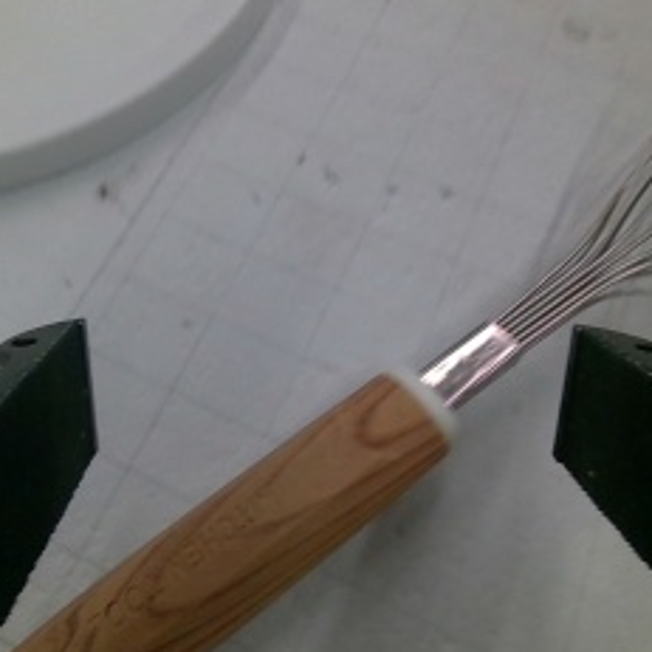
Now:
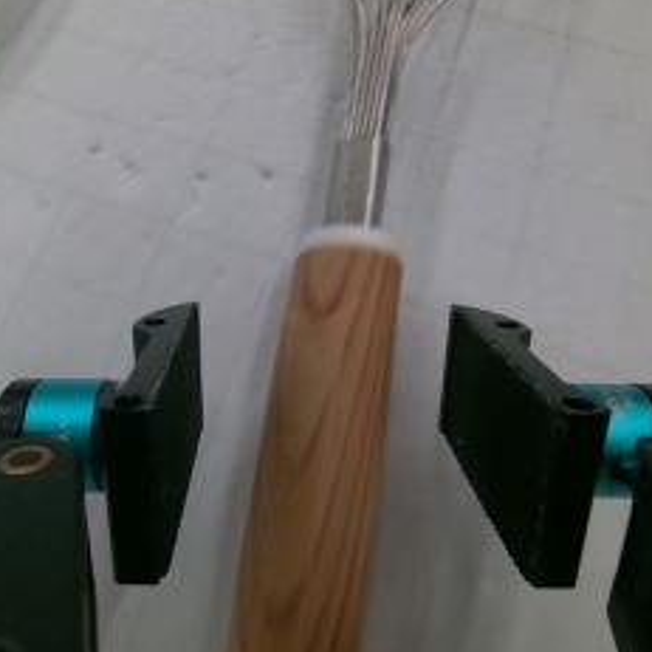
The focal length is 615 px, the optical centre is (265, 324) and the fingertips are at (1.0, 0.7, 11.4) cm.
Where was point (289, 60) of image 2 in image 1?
[464, 104]
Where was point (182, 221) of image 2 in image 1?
[375, 225]
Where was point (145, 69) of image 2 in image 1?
[343, 99]
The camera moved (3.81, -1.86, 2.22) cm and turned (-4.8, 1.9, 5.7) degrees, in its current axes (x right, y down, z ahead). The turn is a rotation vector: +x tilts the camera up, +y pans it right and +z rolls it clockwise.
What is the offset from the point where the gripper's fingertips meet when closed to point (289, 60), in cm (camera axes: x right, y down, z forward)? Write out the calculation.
In image 1: (464, 104)
Lens distortion: small
Corrected for the turn = (464, 104) rotated by (4.8, -1.9, -5.7) degrees = (422, 28)
Shift in x = 422 - 289 = 133 px
Pixels from centre = 422 - 265 = 157 px
Depth = (focal length × move right - pixels from centre × move ahead) / shift = (615 × 3.81 - 157 × 2.22) / 133 = (2343.15 - 348.54) / 133 = 1994.61 / 133 = 15.0 cm
Right of the camera = (x - centre x) × depth / focal length = (289 - 265) × 15.0 / 615 = 0.6 cm
Down from the camera = (y - centre y) × depth / focal length = (60 - 324) × 15.0 / 615 = -6.4 cm
Offset = (right, down, depth) - fingertips = (0.6, -6.4, 15.0) - (1.0, 0.7, 11.4) = (-0.4, -7.1, 3.6) cm
Is that point where the fingertips would close? no
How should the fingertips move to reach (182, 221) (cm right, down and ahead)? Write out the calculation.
In image 1: (375, 225)
Lens distortion: small
Corrected for the turn = (375, 225) rotated by (4.8, -1.9, -5.7) degrees = (343, 162)
Shift in x = 343 - 182 = 161 px
Pixels from centre = 343 - 265 = 78 px
Depth = (focal length × move right - pixels from centre × move ahead) / shift = (615 × 3.81 - 78 × 2.22) / 161 = (2343.15 - 173.16) / 161 = 2169.99 / 161 = 13.5 cm
Right of the camera = (x - centre x) × depth / focal length = (182 - 265) × 13.5 / 615 = -1.8 cm
Down from the camera = (y - centre y) × depth / focal length = (221 - 324) × 13.5 / 615 = -2.3 cm
Offset = (right, down, depth) - fingertips = (-1.8, -2.3, 13.5) - (1.0, 0.7, 11.4) = (-2.8, -3.0, 2.1) cm
Is that point where the fingertips would close? no
